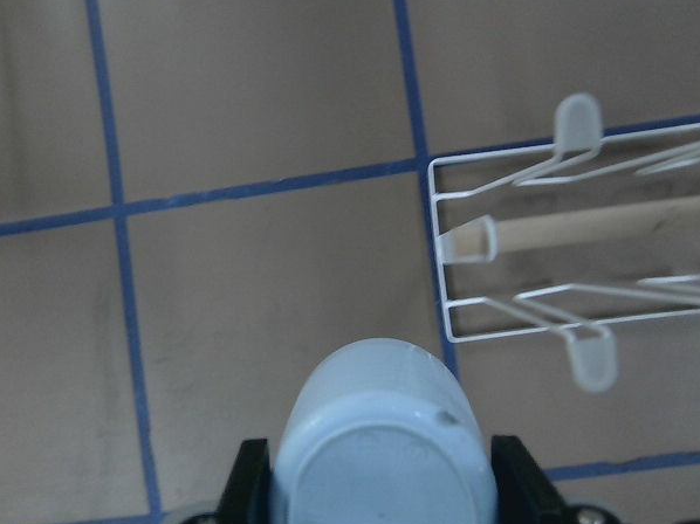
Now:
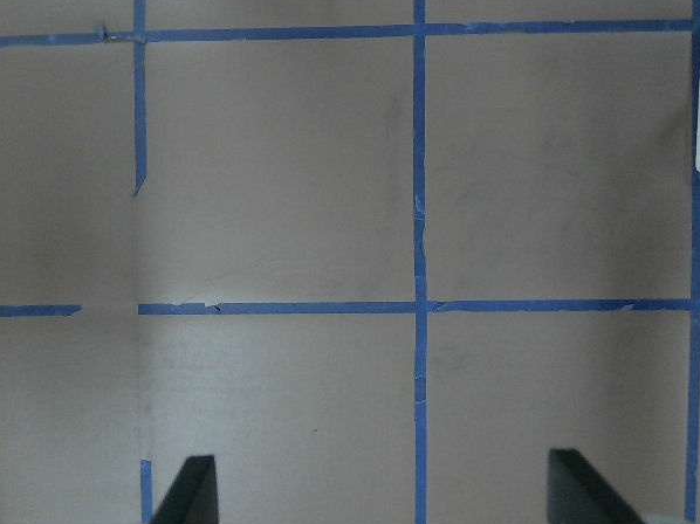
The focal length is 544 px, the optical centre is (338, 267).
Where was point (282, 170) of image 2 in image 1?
out of view
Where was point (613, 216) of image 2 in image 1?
hidden
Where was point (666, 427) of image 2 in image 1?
out of view
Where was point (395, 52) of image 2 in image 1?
[96, 239]
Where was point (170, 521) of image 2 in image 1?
on the gripper
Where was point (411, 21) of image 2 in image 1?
[109, 203]
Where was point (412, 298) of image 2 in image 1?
[146, 511]
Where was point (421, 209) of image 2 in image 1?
[145, 408]
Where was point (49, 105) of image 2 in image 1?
out of view
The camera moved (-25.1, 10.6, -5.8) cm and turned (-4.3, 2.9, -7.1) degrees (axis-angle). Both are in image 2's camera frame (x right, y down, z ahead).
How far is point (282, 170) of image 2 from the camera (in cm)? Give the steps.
Same point in image 1: out of view, so can't triangulate
Depth by eye ≈ 47.3 cm
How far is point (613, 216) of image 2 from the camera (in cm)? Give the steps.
Same point in image 1: hidden, so can't triangulate
Depth by eye ≈ 46.7 cm
